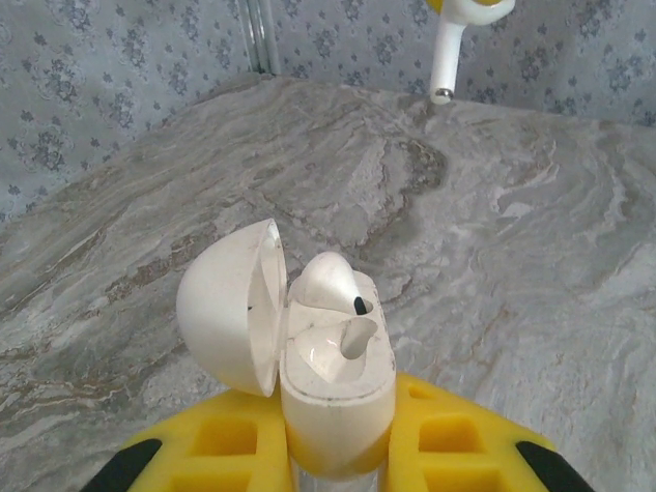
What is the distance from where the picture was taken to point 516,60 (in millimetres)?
594

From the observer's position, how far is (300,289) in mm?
88

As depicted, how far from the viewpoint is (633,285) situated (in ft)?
1.073

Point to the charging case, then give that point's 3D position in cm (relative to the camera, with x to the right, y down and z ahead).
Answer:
[337,397], at (0.1, 2.3, 6.2)

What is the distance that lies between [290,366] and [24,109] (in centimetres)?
55.0

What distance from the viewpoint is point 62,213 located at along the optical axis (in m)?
0.459

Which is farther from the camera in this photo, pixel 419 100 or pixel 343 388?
pixel 419 100

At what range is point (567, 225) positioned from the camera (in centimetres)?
38.4

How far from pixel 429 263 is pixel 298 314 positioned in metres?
0.295

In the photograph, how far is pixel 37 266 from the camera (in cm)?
39.8

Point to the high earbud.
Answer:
(446, 54)

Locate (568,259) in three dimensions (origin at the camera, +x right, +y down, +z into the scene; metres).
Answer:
(0.211, 0.012, 0.352)

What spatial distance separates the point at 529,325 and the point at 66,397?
13.67 inches

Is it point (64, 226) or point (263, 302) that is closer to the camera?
point (263, 302)

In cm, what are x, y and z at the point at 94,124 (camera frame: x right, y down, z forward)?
(-31.1, -16.2, 54.0)

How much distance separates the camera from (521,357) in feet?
0.947

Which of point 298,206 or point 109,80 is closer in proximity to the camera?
point 298,206

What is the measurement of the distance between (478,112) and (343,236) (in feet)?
1.005

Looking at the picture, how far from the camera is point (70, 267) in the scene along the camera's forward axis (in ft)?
1.289
